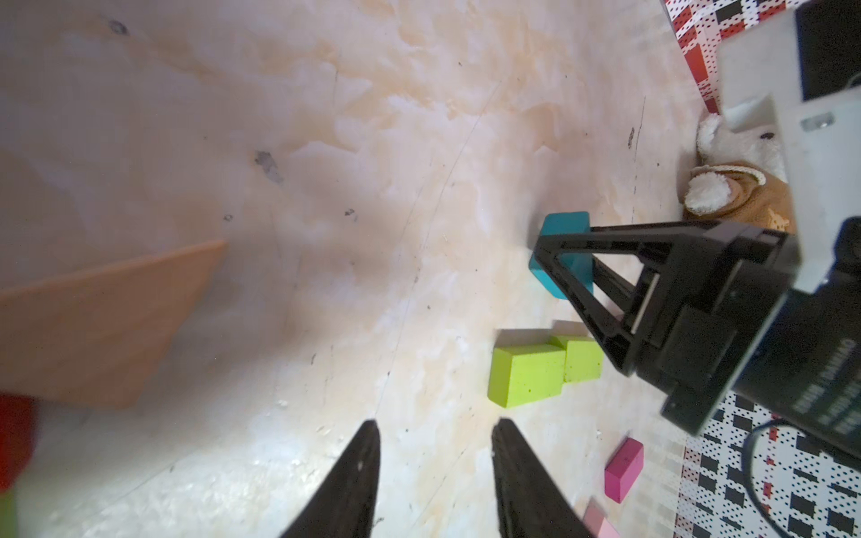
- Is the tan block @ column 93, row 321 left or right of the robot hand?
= left
